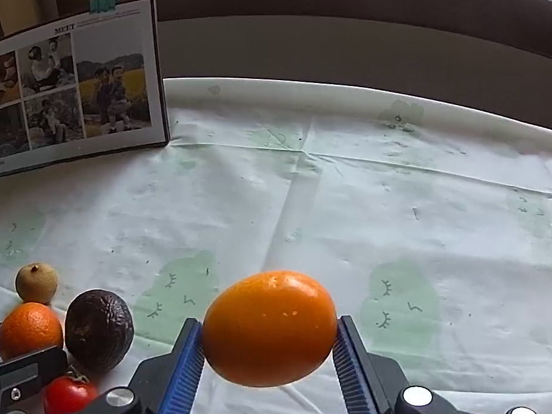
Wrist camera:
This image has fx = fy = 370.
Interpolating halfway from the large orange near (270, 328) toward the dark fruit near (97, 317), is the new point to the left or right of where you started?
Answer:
left
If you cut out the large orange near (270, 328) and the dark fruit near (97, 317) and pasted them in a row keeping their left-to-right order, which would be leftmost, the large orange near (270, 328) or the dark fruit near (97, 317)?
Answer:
the dark fruit
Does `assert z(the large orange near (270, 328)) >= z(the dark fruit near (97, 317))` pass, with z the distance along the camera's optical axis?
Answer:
no
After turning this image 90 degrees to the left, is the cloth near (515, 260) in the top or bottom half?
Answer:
top
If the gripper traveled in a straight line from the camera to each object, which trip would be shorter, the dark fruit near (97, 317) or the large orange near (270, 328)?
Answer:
the large orange
